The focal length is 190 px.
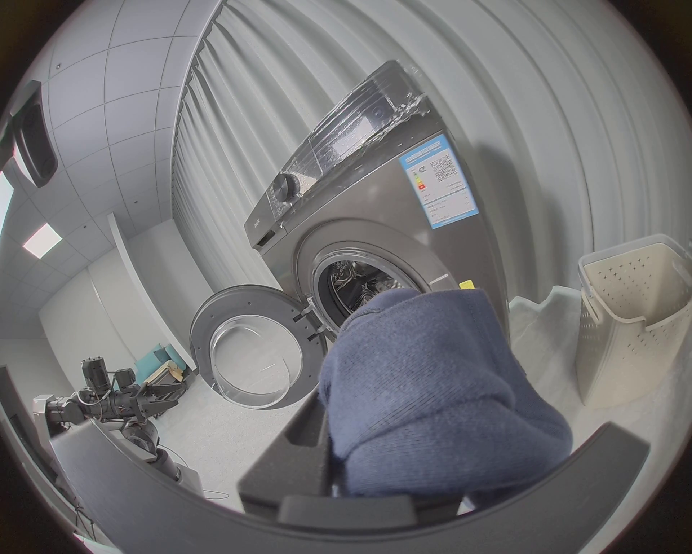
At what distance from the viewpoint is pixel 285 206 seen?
14.91 inches

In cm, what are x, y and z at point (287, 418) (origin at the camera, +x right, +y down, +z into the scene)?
(-30.7, 74.0, 80.1)

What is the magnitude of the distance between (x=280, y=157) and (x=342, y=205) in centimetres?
91.7

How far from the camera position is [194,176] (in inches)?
65.68

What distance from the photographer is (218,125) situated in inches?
40.97

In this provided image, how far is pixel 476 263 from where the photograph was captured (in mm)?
236

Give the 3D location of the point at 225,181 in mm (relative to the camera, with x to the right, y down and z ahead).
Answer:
(-1038, -816, 1329)

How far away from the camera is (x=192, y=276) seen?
3170mm

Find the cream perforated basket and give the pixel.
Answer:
(635, 318)

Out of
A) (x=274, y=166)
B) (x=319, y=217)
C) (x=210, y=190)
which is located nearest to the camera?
(x=319, y=217)

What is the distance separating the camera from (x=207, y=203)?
172.5 cm

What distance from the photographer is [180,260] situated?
3.07m

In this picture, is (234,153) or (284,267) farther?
(234,153)

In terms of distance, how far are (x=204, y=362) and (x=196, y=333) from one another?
0.345 feet

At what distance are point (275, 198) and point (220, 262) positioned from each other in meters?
2.52

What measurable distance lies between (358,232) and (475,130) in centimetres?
63.9

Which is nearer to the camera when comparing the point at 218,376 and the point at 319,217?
the point at 319,217

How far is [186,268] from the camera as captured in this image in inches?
123.17
